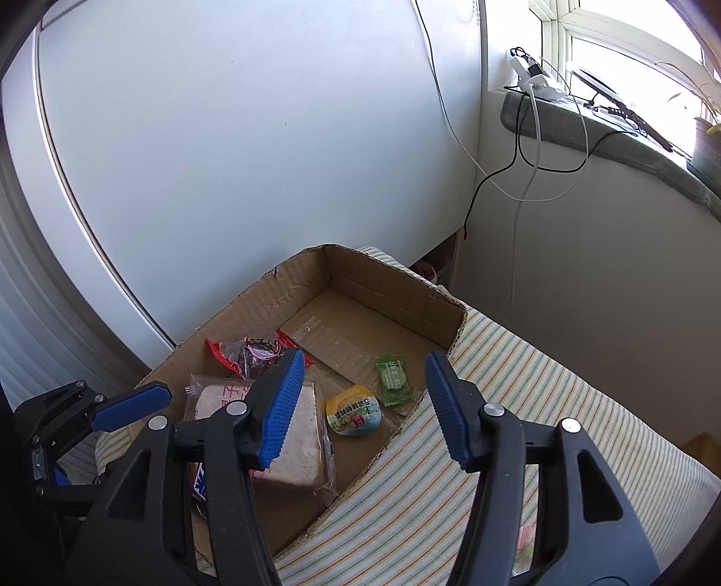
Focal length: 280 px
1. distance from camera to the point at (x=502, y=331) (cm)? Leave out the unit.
25.2
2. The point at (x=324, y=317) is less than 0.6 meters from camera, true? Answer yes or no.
yes
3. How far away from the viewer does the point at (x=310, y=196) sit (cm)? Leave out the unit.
29.8
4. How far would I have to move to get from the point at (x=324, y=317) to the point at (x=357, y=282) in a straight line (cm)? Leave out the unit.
4.9
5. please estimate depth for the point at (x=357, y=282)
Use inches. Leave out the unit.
11.1
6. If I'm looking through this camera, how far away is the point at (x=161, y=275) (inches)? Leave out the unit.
8.5
